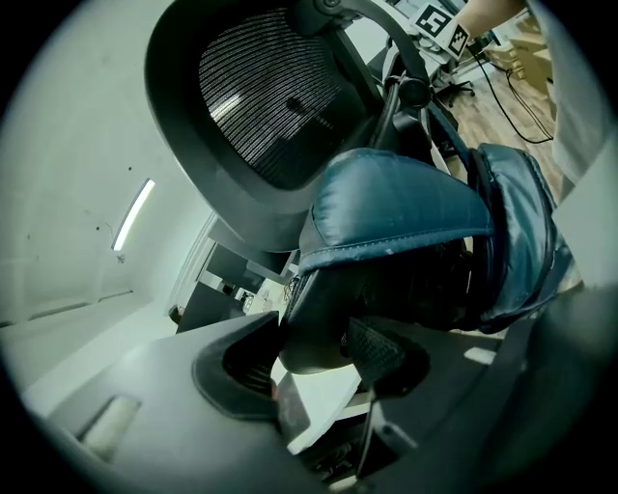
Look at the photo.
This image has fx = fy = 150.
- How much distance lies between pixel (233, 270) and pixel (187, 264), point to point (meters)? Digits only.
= 2.760
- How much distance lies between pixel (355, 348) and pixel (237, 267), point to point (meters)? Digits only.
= 0.852
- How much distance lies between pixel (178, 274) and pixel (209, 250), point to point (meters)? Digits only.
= 0.846
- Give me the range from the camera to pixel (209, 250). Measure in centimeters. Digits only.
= 284.7
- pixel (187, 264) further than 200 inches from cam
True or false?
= False
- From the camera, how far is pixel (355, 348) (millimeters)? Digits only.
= 73
